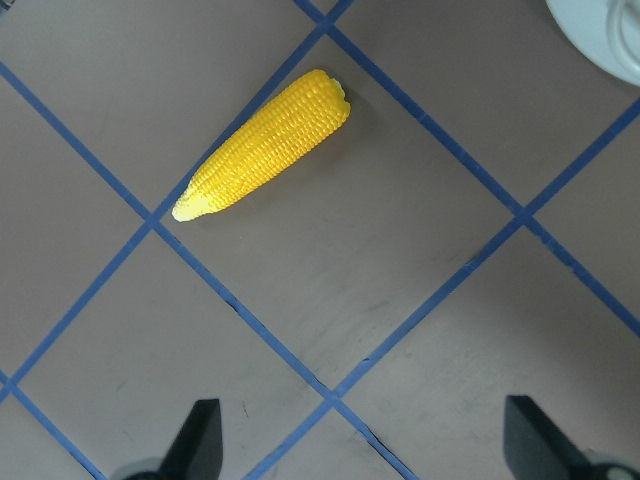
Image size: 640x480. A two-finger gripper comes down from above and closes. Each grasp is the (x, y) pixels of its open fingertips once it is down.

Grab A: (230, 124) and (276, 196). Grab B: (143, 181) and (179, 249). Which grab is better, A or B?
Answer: A

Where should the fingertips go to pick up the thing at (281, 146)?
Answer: [[235, 125], [282, 188]]

